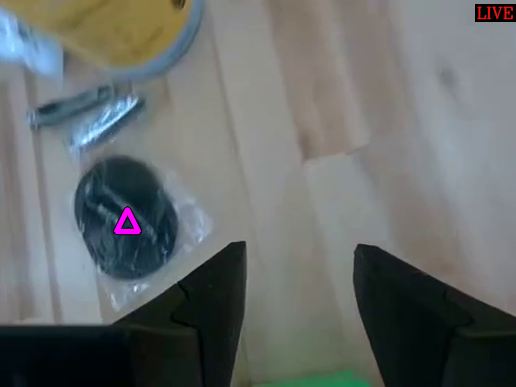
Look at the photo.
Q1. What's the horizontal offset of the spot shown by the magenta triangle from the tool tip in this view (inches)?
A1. left: 4.4 inches

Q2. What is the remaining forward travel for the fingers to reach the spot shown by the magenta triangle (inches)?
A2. 5.3 inches

